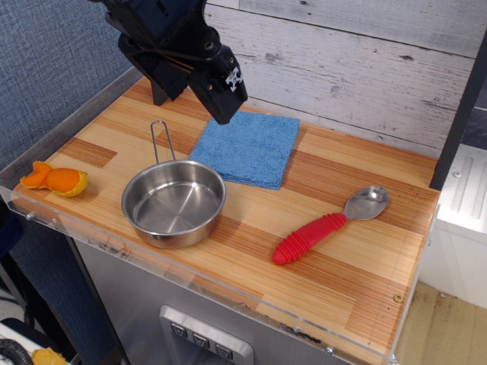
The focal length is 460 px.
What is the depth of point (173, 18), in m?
0.255
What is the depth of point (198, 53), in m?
0.238
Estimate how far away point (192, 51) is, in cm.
24.1
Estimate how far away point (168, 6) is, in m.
0.249
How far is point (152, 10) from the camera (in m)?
0.243
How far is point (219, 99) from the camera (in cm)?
28.2
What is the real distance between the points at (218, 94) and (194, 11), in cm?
4.7
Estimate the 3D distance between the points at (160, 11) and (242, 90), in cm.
7.0
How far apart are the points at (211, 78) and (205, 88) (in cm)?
0.6
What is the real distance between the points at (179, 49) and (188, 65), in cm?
2.2
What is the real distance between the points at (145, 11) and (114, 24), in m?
0.053
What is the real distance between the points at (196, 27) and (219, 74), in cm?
2.7
